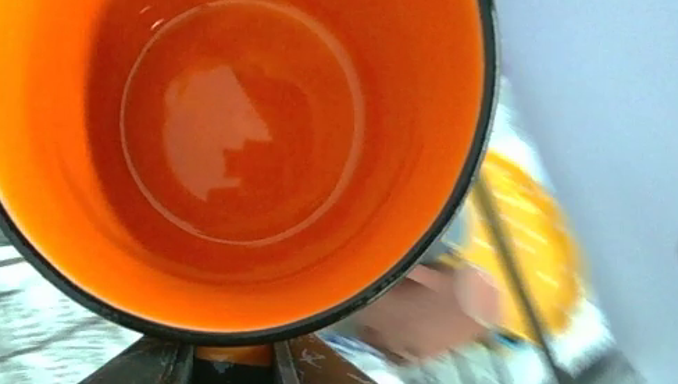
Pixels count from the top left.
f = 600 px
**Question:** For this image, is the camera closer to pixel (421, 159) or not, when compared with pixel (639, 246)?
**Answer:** Yes

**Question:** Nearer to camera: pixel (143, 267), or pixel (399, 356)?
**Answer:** Closer: pixel (143, 267)

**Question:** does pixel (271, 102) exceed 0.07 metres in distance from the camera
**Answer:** Yes

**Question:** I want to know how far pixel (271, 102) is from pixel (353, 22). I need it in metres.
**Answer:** Looks like 0.028 metres.

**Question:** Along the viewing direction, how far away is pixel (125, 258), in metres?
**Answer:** 0.111 metres from the camera.

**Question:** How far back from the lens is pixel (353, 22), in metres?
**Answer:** Pixel (353, 22) sits about 0.129 metres away.

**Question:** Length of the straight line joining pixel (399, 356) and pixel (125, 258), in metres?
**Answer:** Looks like 0.338 metres.

